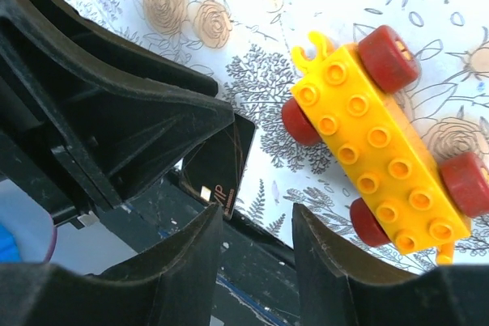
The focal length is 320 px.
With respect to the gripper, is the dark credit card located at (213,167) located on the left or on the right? Left
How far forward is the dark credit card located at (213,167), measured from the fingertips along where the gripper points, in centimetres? Roughly 7.1 centimeters
